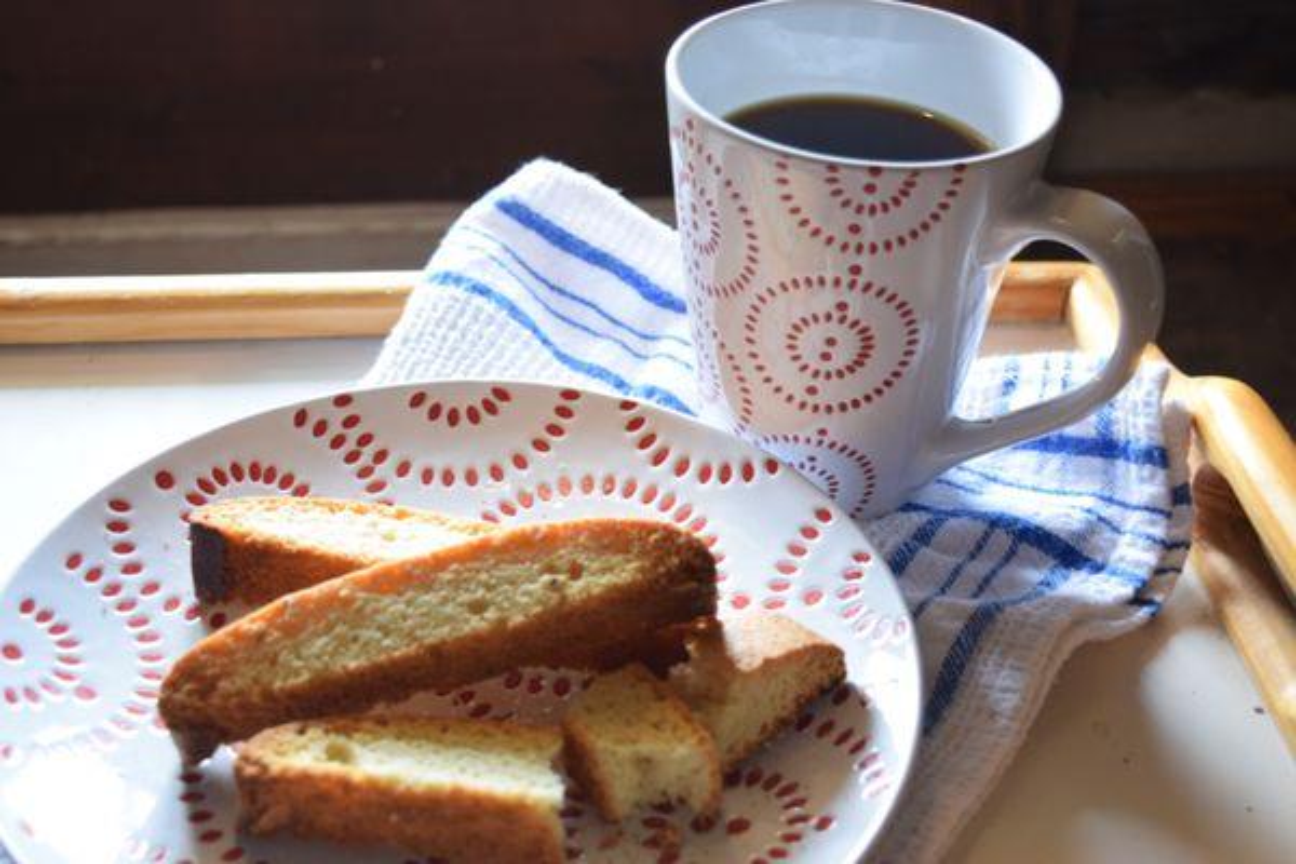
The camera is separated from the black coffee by 56.3 centimetres.
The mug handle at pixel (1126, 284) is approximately 4.1 centimetres in width.
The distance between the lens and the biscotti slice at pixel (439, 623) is 48.7 centimetres.
